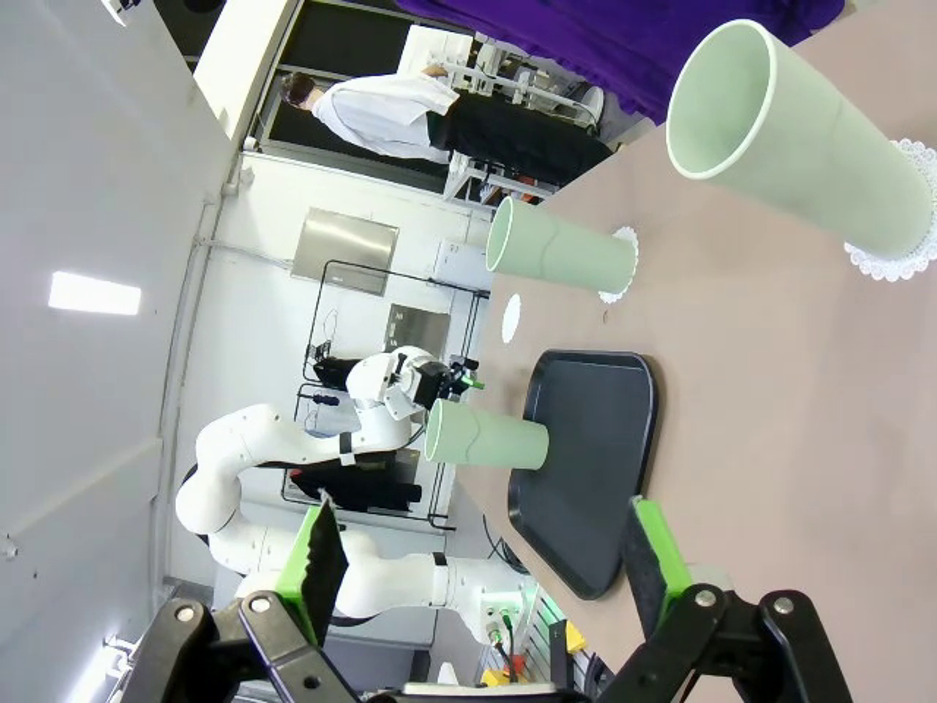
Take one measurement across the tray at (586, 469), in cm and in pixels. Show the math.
Real span ≈ 26.5 cm
Edges: (557, 574), (603, 353)
Span in the image = √((603 − 557)² + (574 − 353)²) = 226 px
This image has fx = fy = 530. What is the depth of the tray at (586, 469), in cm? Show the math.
Depth = focal length × real span / span in the image = 530 × 26.5 / 226 = 62.1 cm
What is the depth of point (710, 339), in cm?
42.9
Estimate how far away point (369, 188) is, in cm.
424.6
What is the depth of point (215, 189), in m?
3.94
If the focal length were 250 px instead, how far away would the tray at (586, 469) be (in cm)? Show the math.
Depth = focal length × real span / span in the image = 250 × 26.5 / 226 = 29.3 cm
